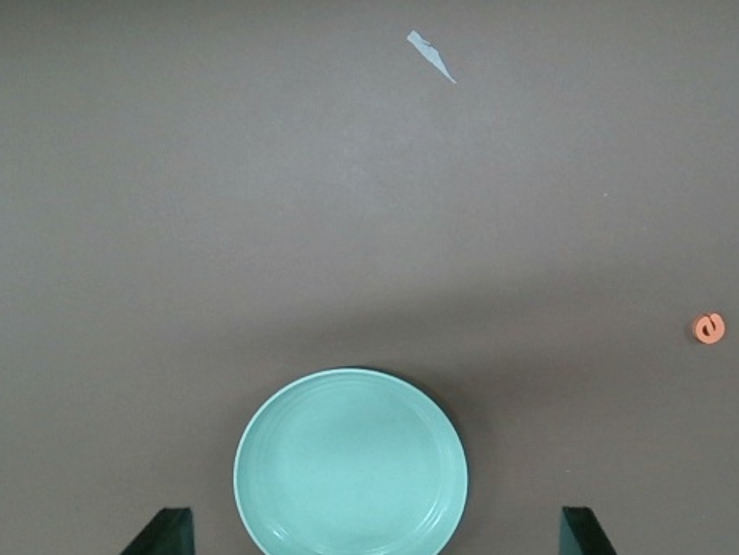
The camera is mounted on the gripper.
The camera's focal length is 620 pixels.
Euclidean point [256, 487]–the green plate @ [351, 477]: 0.081m
Euclidean point [450, 111]–point [581, 282]: 0.183m
Euclidean point [232, 208]–point [573, 263]: 0.292m
Euclidean point [669, 24]–point [299, 42]: 0.305m
sensor-to-green plate @ [351, 477] distance: 0.545m
